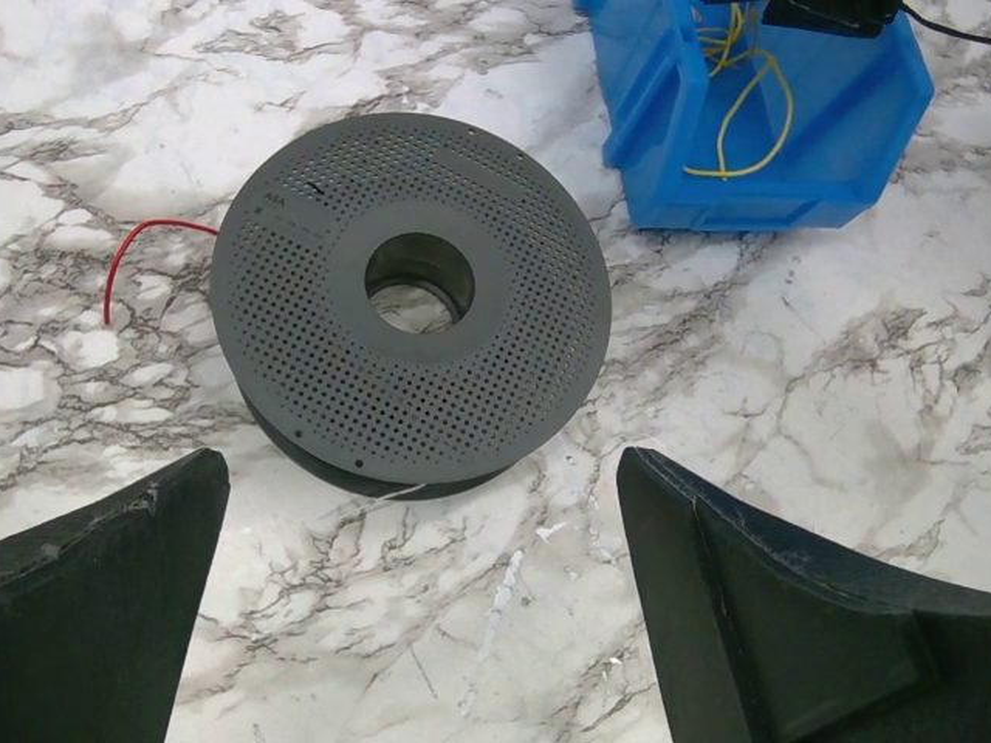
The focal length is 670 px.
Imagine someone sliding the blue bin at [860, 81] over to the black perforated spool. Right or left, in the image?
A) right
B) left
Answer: B
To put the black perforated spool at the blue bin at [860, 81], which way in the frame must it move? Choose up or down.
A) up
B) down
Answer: A
